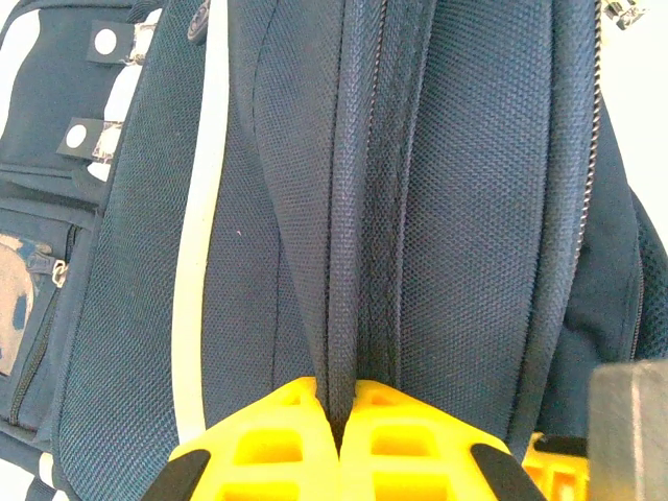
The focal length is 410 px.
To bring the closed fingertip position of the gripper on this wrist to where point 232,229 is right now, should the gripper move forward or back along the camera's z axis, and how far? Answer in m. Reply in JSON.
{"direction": "forward", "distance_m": 0.033}

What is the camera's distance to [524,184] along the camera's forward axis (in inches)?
3.18

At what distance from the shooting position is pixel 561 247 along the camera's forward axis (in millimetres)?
80

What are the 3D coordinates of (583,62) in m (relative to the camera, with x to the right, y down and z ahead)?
(0.046, -0.035, 0.075)

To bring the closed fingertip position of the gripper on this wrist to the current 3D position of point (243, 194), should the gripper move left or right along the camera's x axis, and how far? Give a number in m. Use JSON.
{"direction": "left", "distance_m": 0.029}

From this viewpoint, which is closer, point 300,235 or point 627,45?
point 300,235

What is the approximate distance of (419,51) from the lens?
0.251 feet

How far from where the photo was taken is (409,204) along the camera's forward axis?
0.08 metres

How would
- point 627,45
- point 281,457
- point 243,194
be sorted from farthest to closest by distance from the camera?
point 627,45, point 243,194, point 281,457

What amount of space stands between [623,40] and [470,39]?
298 millimetres

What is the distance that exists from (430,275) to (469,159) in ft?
0.08

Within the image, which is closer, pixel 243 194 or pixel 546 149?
pixel 546 149

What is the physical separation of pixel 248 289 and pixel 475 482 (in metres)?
0.09

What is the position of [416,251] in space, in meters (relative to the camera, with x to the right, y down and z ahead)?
(0.017, 0.000, 0.087)

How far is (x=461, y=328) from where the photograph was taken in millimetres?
88

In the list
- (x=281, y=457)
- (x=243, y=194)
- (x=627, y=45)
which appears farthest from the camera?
(x=627, y=45)

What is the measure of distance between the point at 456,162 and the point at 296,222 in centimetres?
3.5

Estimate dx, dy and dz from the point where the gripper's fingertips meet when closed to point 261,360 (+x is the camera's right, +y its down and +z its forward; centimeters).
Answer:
(-2.3, -0.2, 2.9)

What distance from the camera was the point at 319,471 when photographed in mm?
57

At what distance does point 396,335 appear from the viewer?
0.09 meters

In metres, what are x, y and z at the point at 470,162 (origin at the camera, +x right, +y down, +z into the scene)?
(0.028, -0.018, 0.084)

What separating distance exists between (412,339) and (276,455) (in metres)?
0.04

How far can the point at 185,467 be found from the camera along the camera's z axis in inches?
2.31

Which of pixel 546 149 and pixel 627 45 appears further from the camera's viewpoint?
pixel 627 45

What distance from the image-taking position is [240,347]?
12.5 centimetres

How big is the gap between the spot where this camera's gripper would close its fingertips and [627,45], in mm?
343
